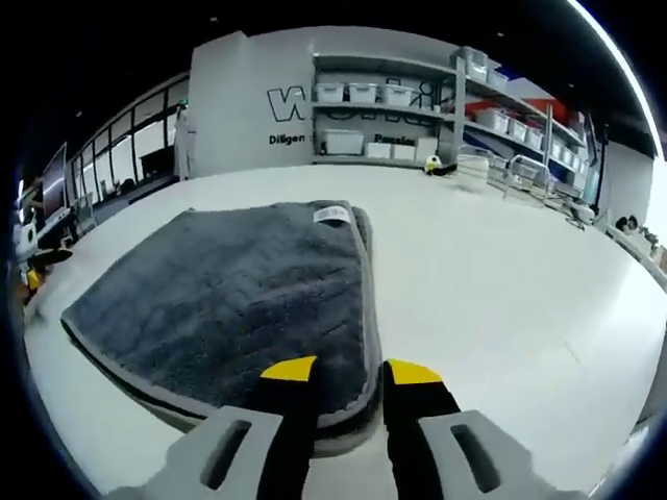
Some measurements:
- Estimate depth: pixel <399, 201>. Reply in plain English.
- Seen from the camera, pixel <399, 201> lies at a depth of 18.2 inches.
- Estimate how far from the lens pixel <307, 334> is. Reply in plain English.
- Pixel <307, 334> lies at roughly 5.2 inches from the camera.
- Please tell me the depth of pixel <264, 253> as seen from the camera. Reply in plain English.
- The z-distance from the camera to pixel <264, 253> is 8.7 inches.
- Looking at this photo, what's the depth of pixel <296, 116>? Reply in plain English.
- The distance between the lens and pixel <296, 116> is 87.8 inches.
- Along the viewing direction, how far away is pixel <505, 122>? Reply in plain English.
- The range from the camera to pixel <505, 122> is 68.4 inches.
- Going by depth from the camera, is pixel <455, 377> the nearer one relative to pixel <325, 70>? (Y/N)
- Y
